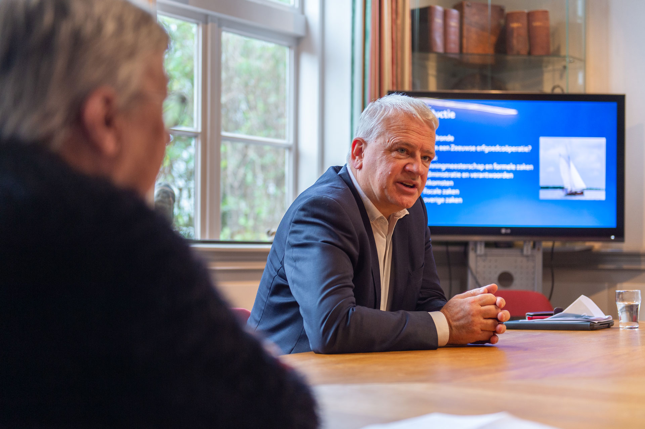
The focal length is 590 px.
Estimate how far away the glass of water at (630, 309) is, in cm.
186.0
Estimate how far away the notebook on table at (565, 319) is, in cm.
179.5
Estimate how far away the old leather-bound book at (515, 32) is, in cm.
357.2
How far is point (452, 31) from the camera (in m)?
3.58
